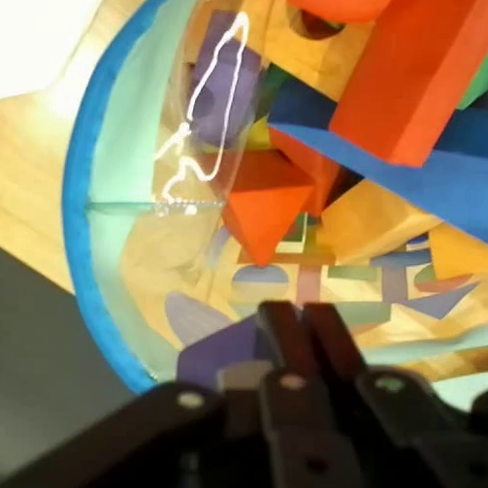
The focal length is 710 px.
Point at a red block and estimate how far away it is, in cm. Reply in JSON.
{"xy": [442, 19], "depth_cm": 29.9}
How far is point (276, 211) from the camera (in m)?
0.432
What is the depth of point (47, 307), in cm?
212.9
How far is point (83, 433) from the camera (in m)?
0.109
